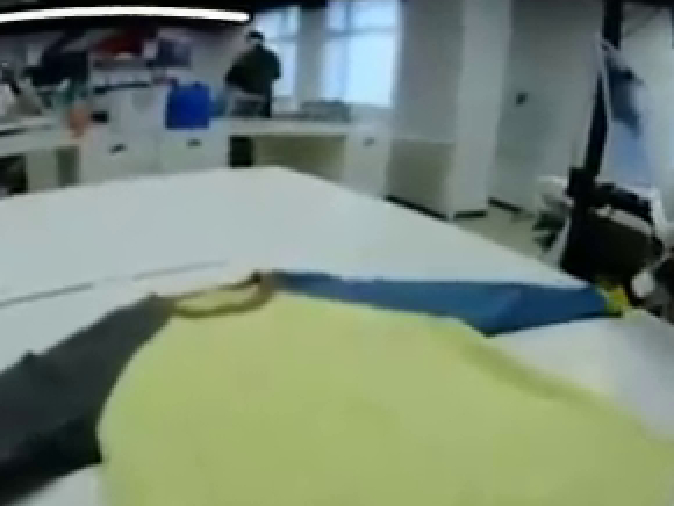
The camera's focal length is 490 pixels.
Can you tell me whether the spot at [505, 221] or the spot at [324, 172] is closer to the camera?
spot at [324, 172]

From the spot at [173, 323], how far is the spot at [384, 360] in cm? Just the number.
19

how far away is the spot at [91, 12] from the spot at [324, 172]
Answer in cm. Just the number.
366

What depth does the camera see the spot at [173, 323] at in cm? Just the number.
42

Work out how far the spot at [514, 226] is from the camera's viewpoint. Answer in cm. Just the number.
421

